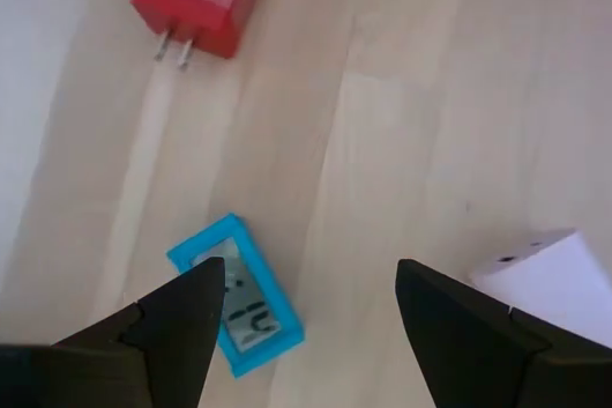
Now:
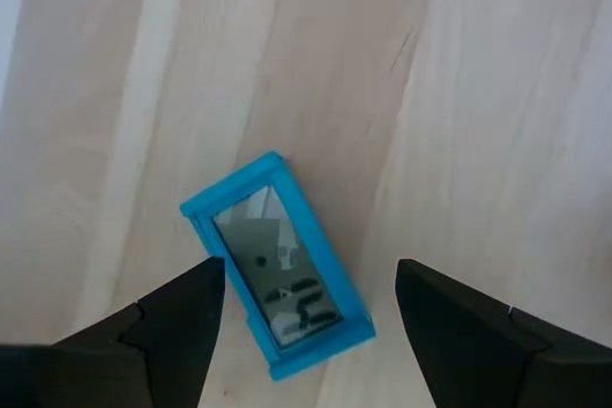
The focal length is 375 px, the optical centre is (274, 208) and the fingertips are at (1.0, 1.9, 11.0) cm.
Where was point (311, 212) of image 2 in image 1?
[259, 254]
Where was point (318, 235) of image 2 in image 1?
[264, 270]
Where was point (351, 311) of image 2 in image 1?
[289, 323]
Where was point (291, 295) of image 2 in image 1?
[247, 314]
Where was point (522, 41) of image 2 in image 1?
[396, 139]
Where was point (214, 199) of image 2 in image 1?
[191, 247]
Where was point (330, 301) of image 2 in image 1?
[274, 316]
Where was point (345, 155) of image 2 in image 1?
[282, 214]
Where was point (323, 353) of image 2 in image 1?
[269, 354]
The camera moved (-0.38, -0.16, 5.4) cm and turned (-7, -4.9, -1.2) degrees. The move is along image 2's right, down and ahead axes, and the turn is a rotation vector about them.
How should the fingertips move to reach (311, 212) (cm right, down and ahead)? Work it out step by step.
Same point in image 1: (259, 254)
Lens distortion: small
Corrected for the turn = (259, 254) rotated by (7, 4.9, 1.2) degrees = (291, 208)
Shift in x = 291 − 311 = -20 px
Pixels from centre = 291 − 274 = 17 px
Depth = (focal length × move right − pixels from centre × move ahead) ÷ shift = (375 × (-0.38) − 17 × 5.4) ÷ (-20) = (-142.5 − 91.8) ÷ (-20) = -234.3 ÷ (-20) = 11.7 cm
Right of the camera = (x − centre x) × depth ÷ focal length = (311 − 274) × 11.7 ÷ 375 = 1.2 cm
Down from the camera = (y − centre y) × depth ÷ focal length = (212 − 208) × 11.7 ÷ 375 = 0.1 cm
Offset = (right, down, depth) − fingertips = (1.2, 0.1, 11.7) − (1.0, 1.9, 11.0) = (0.2, -1.8, 0.7) cm
Between the fingers? maybe
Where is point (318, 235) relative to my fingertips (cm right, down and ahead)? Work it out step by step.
Same point in image 1: (264, 270)
Lens distortion: small
Corrected for the turn = (264, 270) rotated by (7, 4.9, 1.2) degrees = (295, 224)
Shift in x = 295 − 318 = -23 px
Pixels from centre = 295 − 274 = 21 px
Depth = (focal length × move right − pixels from centre × move ahead) ÷ shift = (375 × (-0.38) − 21 × 5.4) ÷ (-23) = (-142.5 − 113.4) ÷ (-23) = -255.9 ÷ (-23) = 11.1 cm
Right of the camera = (x − centre x) × depth ÷ focal length = (318 − 274) × 11.1 ÷ 375 = 1.3 cm
Down from the camera = (y − centre y) × depth ÷ focal length = (235 − 208) × 11.1 ÷ 375 = 0.8 cm
Offset = (right, down, depth) − fingertips = (1.3, 0.8, 11.1) − (1.0, 1.9, 11.0) = (0.3, -1.1, 0.1) cm
Between the fingers? maybe
